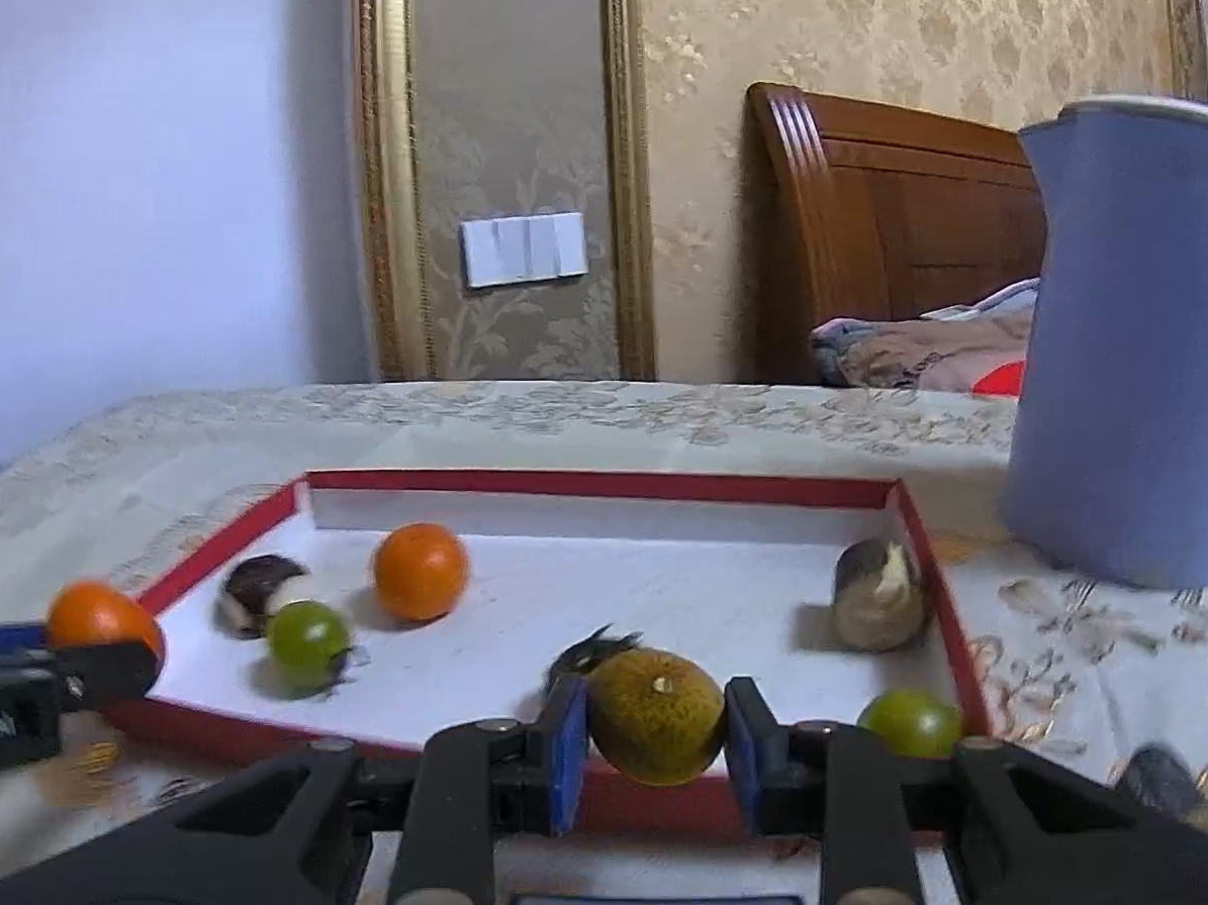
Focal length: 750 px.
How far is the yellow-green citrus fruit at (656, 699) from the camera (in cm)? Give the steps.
True size ≈ 2.5 cm
Edge pixels: (656, 648), (656, 786)
Size in the image = 786 - 648 = 138 px
Depth = focal length · true size / size in the image = 750 · 2.5 / 138 = 13.6 cm
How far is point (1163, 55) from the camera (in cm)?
174.6
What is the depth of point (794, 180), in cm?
108.6
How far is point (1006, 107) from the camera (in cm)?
142.8
